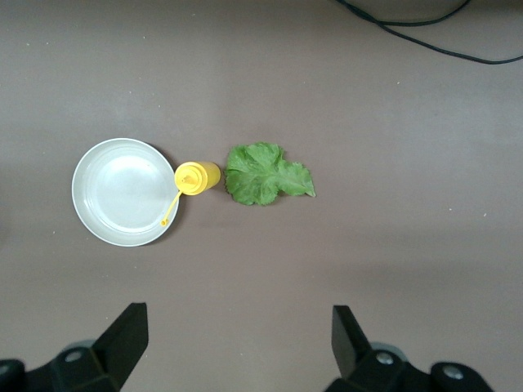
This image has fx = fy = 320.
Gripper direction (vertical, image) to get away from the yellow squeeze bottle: down.
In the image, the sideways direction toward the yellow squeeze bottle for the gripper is left.
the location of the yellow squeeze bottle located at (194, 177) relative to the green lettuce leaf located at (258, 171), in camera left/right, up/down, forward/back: 0.085 m to the left, 0.018 m down and 0.129 m back
